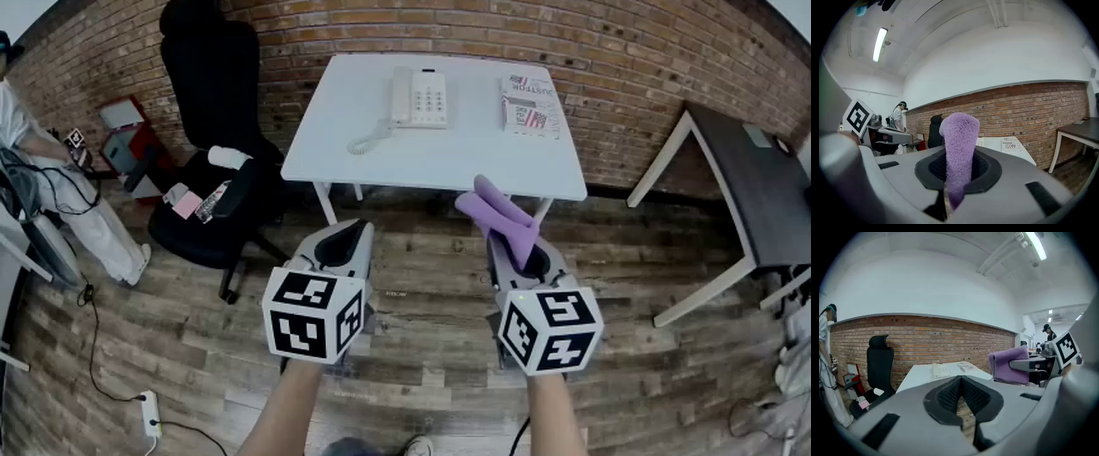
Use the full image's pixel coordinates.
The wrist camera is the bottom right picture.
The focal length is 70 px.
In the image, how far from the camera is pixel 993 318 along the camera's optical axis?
1.253m

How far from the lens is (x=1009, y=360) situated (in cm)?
16.7

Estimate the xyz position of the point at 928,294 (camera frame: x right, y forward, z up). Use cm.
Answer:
(-42.6, 72.5, 66.8)

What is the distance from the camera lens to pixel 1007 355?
0.540 feet

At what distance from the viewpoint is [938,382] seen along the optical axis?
0.271 feet

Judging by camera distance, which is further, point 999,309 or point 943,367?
point 999,309

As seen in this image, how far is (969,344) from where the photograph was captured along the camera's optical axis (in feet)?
3.834

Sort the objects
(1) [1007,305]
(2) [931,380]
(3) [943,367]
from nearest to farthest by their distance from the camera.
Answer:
(2) [931,380], (3) [943,367], (1) [1007,305]

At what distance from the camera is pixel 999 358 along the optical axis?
0.179 m

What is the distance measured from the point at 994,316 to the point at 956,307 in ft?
2.816

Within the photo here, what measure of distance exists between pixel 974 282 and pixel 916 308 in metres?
1.197

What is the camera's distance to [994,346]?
1.468m

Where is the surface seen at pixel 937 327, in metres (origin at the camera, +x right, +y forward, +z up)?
(-0.331, 0.940, 0.244)

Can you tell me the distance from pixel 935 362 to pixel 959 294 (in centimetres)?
113.6

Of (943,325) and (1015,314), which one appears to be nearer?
(943,325)

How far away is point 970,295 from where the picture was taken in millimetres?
1002

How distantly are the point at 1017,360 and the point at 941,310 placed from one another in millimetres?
928
